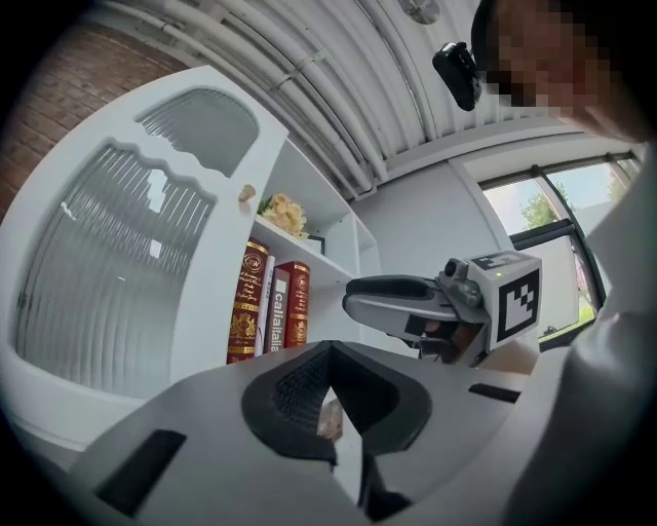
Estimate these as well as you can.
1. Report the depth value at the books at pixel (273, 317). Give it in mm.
231
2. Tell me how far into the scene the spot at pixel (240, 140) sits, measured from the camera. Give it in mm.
229
